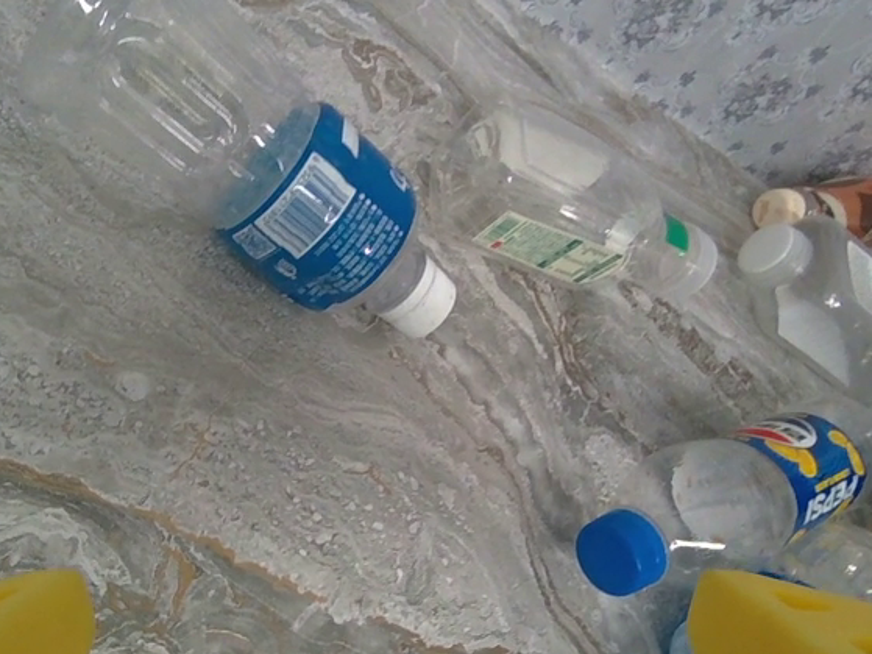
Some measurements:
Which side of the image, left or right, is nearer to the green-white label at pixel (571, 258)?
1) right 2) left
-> 1
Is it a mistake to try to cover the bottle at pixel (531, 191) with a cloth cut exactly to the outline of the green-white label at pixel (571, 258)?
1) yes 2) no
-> 1
